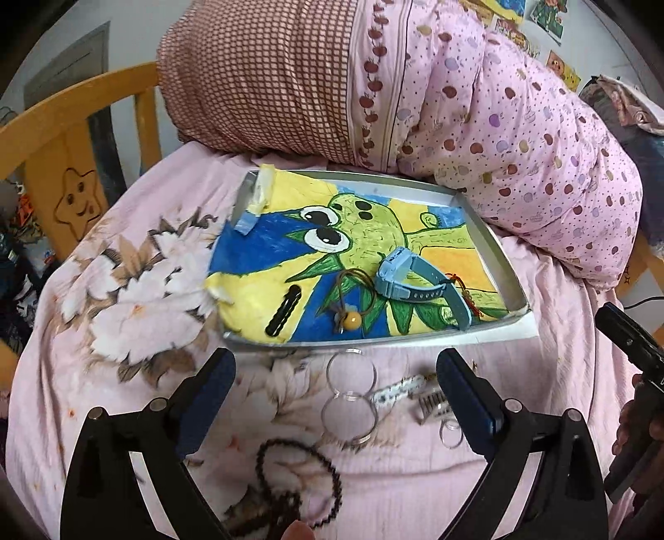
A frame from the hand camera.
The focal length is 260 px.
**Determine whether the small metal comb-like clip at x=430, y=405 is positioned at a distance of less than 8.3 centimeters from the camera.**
no

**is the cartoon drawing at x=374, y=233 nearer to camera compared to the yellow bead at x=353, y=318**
no

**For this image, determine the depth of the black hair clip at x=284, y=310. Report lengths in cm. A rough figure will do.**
It's about 24 centimeters away.

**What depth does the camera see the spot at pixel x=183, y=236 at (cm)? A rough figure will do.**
I'd estimate 27 centimeters.

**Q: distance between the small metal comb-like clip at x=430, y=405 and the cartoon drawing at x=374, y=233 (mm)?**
Estimated: 220 millimeters.

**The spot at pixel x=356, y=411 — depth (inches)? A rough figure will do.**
It's roughly 7 inches from the lens.

